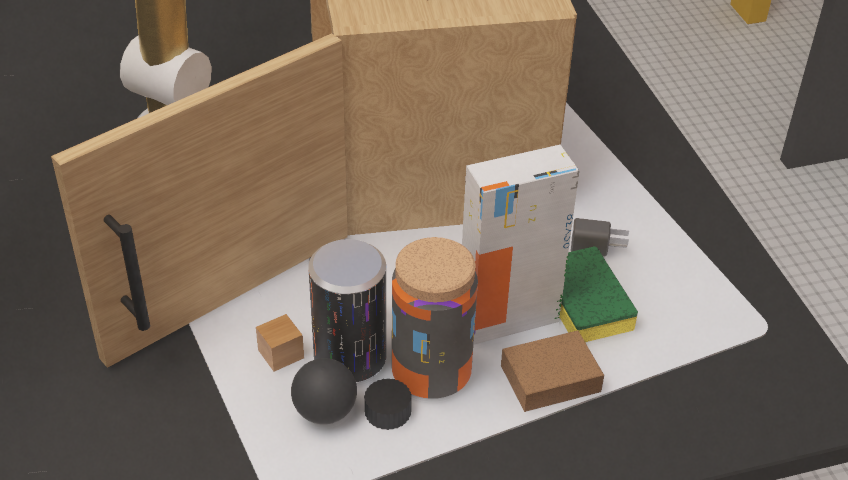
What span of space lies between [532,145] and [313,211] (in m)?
0.223

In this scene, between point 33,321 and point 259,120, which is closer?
point 259,120

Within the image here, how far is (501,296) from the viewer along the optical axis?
110.7cm

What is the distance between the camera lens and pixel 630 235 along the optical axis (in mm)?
1254

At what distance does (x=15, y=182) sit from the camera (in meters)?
1.299

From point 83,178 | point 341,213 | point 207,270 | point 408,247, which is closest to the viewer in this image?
point 83,178

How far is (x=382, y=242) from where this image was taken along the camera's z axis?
4.064 ft

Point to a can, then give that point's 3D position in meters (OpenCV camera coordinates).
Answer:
(349, 306), at (-0.062, 0.056, 1.030)

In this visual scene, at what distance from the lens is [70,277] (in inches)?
47.12

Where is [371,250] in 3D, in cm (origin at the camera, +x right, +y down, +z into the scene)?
(-4.5, 0.9, 105.2)

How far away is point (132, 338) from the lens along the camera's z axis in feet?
3.632

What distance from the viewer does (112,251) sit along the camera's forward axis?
1.032 metres

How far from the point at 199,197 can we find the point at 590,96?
1.802 feet

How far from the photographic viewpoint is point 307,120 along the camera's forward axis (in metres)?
1.106

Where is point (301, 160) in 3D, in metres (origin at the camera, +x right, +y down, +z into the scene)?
(-0.113, -0.073, 1.130)

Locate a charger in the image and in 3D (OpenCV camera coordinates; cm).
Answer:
(596, 235), at (17.0, -0.4, 121.0)

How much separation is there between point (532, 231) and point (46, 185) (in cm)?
54.6

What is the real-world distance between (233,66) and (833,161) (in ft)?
5.701

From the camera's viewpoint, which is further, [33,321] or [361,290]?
[33,321]
